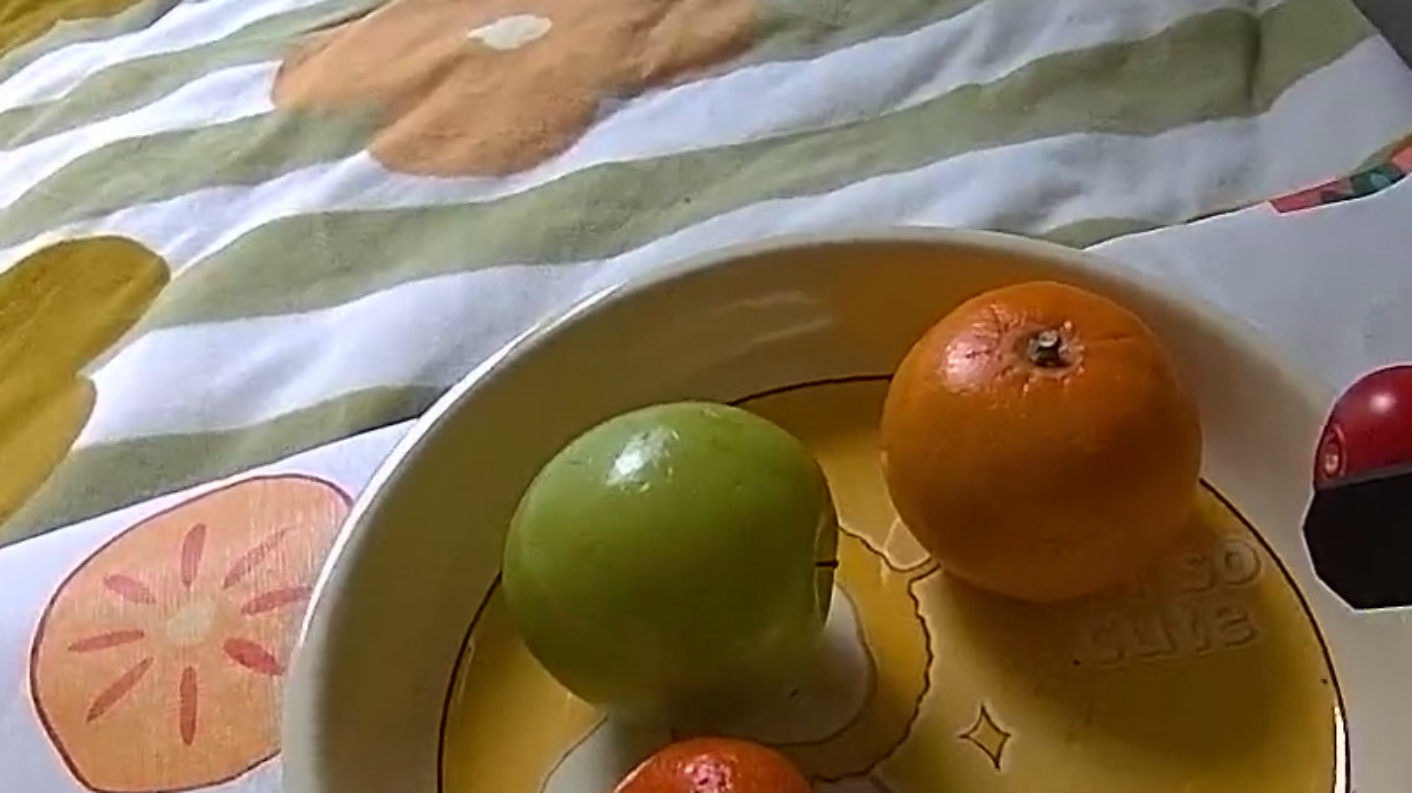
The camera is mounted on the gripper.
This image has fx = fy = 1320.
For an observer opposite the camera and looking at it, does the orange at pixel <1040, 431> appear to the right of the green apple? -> No
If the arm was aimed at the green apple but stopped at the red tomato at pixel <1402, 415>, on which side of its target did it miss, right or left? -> Right
